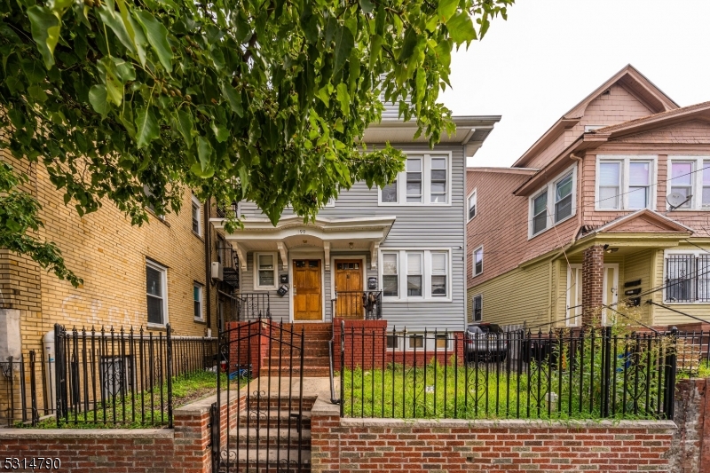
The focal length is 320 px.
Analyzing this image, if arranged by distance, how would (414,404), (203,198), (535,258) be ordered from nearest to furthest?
(414,404)
(203,198)
(535,258)

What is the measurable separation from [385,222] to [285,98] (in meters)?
6.52

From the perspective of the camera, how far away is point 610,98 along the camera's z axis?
38.9 ft

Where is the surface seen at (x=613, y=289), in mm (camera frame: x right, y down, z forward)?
(8590, 1768, 10680)

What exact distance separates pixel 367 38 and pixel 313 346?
22.5ft

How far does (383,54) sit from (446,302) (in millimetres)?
8390

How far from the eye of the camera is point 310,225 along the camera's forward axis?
28.5 feet

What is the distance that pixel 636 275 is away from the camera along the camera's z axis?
10352 mm

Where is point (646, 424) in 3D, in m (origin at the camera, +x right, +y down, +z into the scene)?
(3.43, 2.21, 3.78)

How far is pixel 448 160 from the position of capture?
32.8 feet

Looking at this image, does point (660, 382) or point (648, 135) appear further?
point (648, 135)

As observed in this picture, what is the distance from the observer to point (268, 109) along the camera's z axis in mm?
2697

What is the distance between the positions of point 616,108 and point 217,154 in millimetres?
14864

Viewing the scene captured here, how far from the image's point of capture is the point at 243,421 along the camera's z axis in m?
4.64

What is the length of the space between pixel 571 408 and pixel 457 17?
448cm

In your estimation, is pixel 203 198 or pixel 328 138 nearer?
pixel 328 138

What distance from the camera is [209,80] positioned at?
2.08 meters

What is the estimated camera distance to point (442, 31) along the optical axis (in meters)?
2.02

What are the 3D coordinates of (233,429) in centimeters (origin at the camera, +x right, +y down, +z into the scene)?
(-169, 268, 448)

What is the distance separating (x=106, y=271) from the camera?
20.6ft

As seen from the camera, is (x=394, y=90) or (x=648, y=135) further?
(x=648, y=135)

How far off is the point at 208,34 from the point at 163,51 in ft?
2.96

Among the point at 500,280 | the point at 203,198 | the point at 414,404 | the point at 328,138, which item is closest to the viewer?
the point at 328,138
